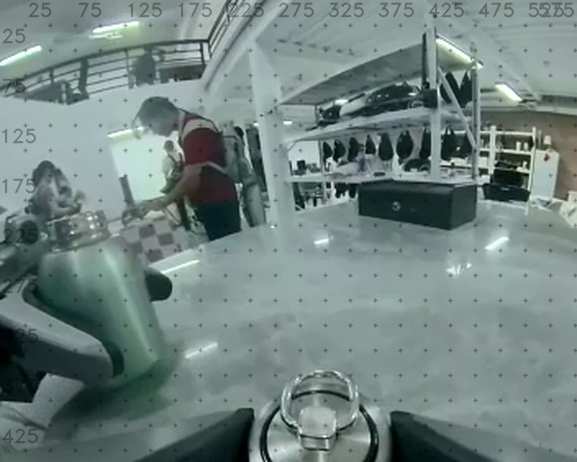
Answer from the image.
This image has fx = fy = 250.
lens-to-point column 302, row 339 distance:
18.2 centimetres.
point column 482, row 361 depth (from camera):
12.0 centimetres.
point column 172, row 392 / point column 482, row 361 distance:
22.1 centimetres.
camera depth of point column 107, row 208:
300.5 centimetres.
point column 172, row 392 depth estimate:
14.6 centimetres.
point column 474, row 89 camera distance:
140.3 centimetres.
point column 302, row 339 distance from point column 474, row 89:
207.1 centimetres.
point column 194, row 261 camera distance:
46.2 centimetres.
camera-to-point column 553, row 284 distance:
18.9 centimetres.
